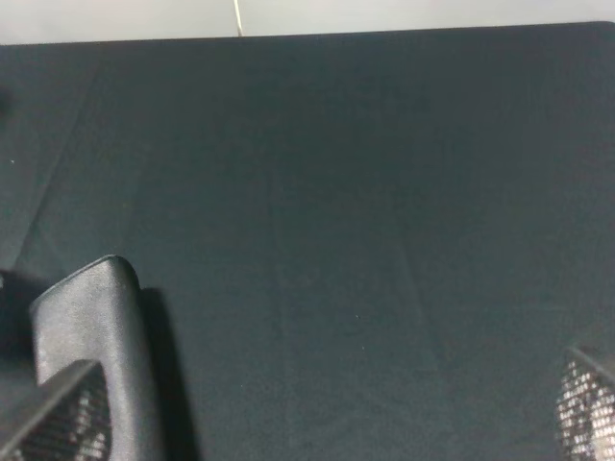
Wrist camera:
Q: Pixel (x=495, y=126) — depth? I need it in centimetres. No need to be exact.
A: about 53 cm
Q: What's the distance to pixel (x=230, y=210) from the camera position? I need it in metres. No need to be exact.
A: about 0.49 m
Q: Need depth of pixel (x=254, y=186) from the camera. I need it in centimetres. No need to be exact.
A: about 50 cm
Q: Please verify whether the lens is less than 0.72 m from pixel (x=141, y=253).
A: yes
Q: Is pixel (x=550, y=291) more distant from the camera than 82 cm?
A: no
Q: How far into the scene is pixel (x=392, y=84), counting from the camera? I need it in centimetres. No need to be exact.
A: about 57 cm
